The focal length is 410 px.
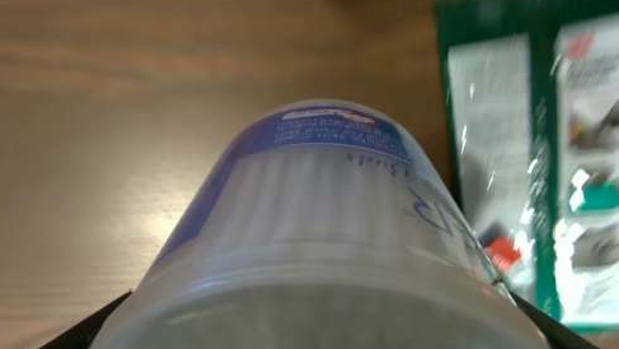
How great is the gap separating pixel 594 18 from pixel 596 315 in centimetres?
23.1

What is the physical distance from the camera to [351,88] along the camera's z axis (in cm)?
29.1

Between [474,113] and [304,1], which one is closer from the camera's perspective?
[304,1]

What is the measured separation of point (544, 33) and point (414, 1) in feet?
0.283

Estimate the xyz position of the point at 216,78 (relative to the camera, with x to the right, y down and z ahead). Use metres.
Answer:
(-0.063, -0.065, 0.280)

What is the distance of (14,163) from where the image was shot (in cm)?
28.6

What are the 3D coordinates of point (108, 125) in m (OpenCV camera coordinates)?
(-0.138, -0.034, 0.284)

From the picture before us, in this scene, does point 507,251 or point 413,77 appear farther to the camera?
point 507,251

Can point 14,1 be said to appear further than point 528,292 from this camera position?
No

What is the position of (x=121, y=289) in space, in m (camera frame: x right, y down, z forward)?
(-0.149, 0.091, 0.326)

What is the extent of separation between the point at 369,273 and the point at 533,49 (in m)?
0.274

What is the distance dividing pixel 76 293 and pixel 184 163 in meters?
0.141

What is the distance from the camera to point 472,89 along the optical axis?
0.286 meters

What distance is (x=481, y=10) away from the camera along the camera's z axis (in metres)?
0.274

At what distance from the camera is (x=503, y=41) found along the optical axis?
0.273 metres

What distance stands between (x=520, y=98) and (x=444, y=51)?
0.201 feet

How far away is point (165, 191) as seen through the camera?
11.94 inches

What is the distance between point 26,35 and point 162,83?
87mm

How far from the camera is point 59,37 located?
0.864 ft

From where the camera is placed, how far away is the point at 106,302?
328 mm

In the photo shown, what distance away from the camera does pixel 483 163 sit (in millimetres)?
303

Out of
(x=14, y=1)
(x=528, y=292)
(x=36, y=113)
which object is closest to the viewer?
(x=14, y=1)

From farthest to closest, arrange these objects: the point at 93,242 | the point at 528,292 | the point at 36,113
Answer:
the point at 528,292 > the point at 93,242 > the point at 36,113
